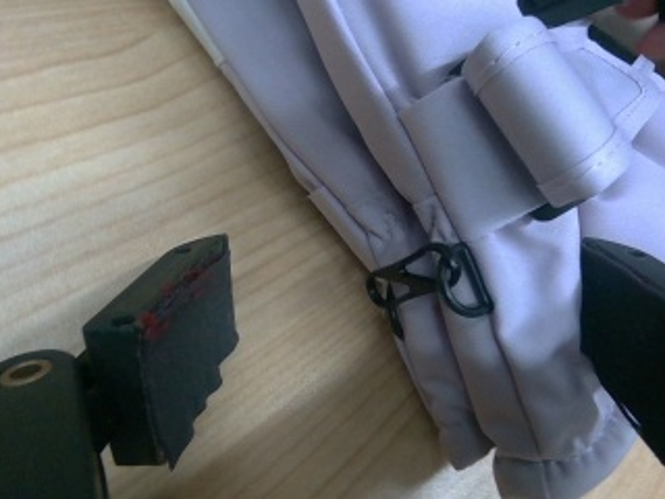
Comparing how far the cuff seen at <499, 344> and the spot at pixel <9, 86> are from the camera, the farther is the spot at pixel <9, 86>.
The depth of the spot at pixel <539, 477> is 9 cm.
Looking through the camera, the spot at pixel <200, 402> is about 8 cm away.
